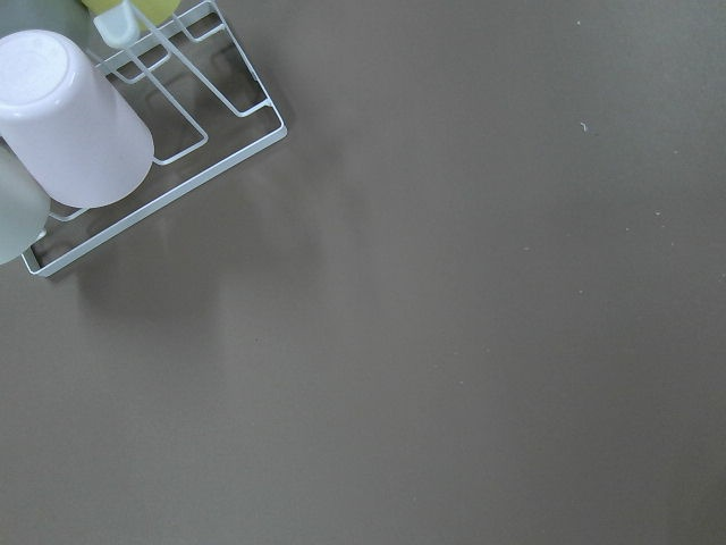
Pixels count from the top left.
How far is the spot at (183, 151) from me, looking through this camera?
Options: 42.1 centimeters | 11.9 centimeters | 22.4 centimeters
42.1 centimeters
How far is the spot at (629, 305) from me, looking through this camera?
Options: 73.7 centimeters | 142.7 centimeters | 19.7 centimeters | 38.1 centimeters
38.1 centimeters
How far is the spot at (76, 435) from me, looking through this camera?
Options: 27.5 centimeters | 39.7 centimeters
39.7 centimeters
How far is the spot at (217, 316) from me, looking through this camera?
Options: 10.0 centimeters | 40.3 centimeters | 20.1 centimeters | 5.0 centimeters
40.3 centimeters
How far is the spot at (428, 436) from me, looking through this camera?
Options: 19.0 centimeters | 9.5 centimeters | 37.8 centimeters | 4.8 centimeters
37.8 centimeters
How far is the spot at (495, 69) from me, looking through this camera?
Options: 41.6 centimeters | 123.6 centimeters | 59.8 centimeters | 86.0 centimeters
41.6 centimeters
